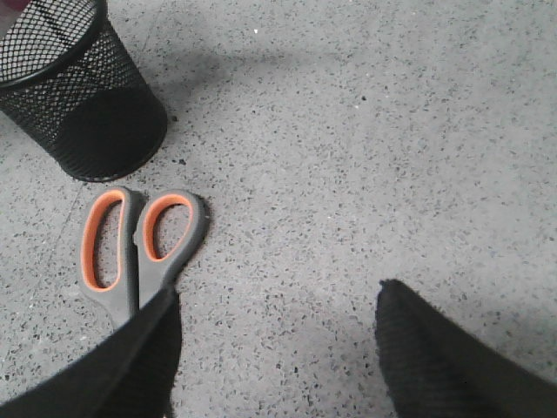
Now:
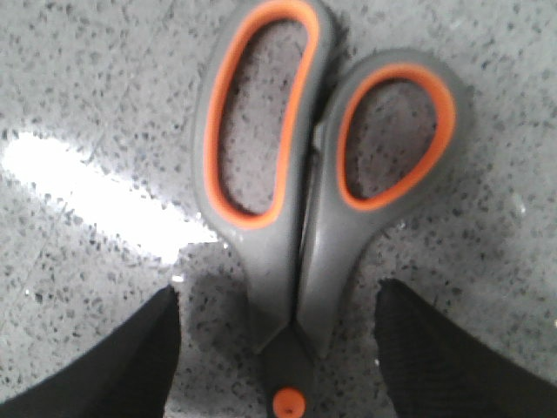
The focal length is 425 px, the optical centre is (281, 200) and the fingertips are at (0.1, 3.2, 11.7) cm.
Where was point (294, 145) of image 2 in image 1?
[122, 245]
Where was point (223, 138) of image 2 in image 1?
[96, 260]
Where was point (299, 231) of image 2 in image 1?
[136, 285]
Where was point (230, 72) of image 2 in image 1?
[93, 228]
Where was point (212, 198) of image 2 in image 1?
[88, 284]
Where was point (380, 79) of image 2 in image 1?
[162, 204]
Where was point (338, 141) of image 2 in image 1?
[143, 235]
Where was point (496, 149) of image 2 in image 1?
[229, 217]
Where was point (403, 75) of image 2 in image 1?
[173, 200]
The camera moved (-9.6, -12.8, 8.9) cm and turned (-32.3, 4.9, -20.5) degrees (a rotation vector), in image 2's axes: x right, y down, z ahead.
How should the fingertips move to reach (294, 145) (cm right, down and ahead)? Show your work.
Match in image 1: (122, 245)
Lens distortion: small
With the camera's turn undone = (122, 245) rotated by (32.3, -4.9, 20.5) degrees = (92, -91)
Shift in y = -91 − 145 = -236 px
Pixels from centre = -91 − 200 = -291 px
Depth = (focal length × move down − pixels from centre × move ahead) ÷ shift = (425 × (-12.8) − (-291) × 8.9) ÷ (-236) = (-5440 − (-2589.9)) ÷ (-236) = -2850.1 ÷ (-236) = 12.1 cm
Right of the camera = (x − centre x) × depth ÷ focal length = (294 − 281) × 12.1 ÷ 425 = 0.4 cm
Down from the camera = (y − centre y) × depth ÷ focal length = (145 − 200) × 12.1 ÷ 425 = -1.6 cm
Offset = (right, down, depth) − fingertips = (0.4, -1.6, 12.1) − (0.1, 3.2, 11.7) = (0.3, -4.8, 0.4) cm
Is that point where the fingertips would close? no
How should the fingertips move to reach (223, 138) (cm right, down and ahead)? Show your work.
Match in image 1: (96, 260)
Lens distortion: small
With the camera's turn undone = (96, 260) rotated by (32.3, -4.9, 20.5) degrees = (58, -84)
Shift in y = -84 − 138 = -222 px
Pixels from centre = -84 − 200 = -284 px
Depth = (focal length × move down − pixels from centre × move ahead) ÷ shift = (425 × (-12.8) − (-284) × 8.9) ÷ (-222) = (-5440 − (-2527.6)) ÷ (-222) = -2912.4 ÷ (-222) = 13.1 cm
Right of the camera = (x − centre x) × depth ÷ focal length = (223 − 281) × 13.1 ÷ 425 = -1.8 cm
Down from the camera = (y − centre y) × depth ÷ focal length = (138 − 200) × 13.1 ÷ 425 = -1.9 cm
Offset = (right, down, depth) − fingertips = (-1.8, -1.9, 13.1) − (0.1, 3.2, 11.7) = (-1.9, -5.1, 1.4) cm
Is that point where the fingertips would close? no
